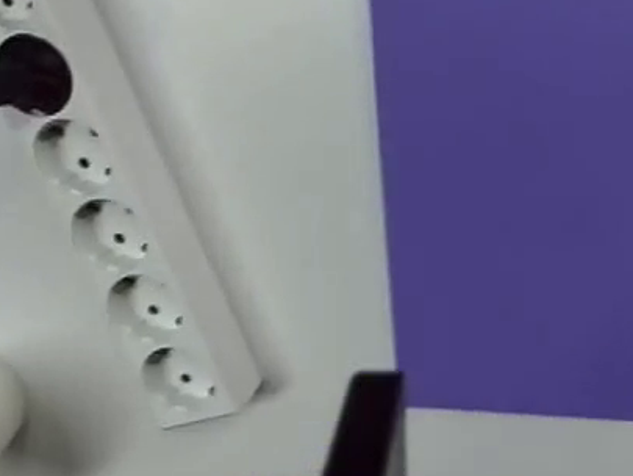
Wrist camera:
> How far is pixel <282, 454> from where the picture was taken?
66 centimetres.
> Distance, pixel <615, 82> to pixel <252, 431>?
29 centimetres.
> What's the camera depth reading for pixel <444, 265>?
59 centimetres.
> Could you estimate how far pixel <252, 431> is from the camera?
66 centimetres.
